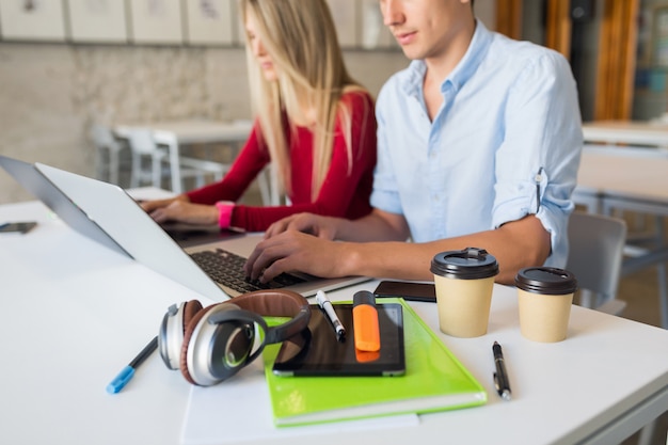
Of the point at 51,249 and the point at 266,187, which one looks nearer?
the point at 51,249

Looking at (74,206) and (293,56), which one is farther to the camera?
(293,56)

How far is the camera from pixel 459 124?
1.24 metres

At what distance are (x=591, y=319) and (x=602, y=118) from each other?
273 inches

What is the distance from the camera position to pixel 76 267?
3.61 feet

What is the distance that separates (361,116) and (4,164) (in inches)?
34.1

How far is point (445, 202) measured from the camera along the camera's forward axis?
131cm

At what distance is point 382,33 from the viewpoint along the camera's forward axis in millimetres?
6266

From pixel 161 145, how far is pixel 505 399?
14.9ft

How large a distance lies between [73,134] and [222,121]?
4.24 feet

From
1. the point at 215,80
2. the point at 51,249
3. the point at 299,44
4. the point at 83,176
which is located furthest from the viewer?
the point at 215,80

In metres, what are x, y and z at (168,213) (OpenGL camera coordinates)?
(-0.37, 0.02, -1.36)

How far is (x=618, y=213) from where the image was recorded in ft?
13.7

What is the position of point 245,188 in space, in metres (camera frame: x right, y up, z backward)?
(-0.28, 0.11, -1.94)

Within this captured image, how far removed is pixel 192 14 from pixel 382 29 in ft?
6.81

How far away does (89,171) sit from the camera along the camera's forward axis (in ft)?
16.2

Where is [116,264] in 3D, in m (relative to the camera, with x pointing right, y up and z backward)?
(-0.40, -0.08, -1.11)

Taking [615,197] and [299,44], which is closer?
[299,44]

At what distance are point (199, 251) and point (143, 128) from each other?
3464mm

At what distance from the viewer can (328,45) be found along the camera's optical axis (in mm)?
1701

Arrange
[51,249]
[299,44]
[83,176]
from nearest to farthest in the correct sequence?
[83,176], [51,249], [299,44]

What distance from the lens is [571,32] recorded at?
7.20m

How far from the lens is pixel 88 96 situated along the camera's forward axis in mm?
4793
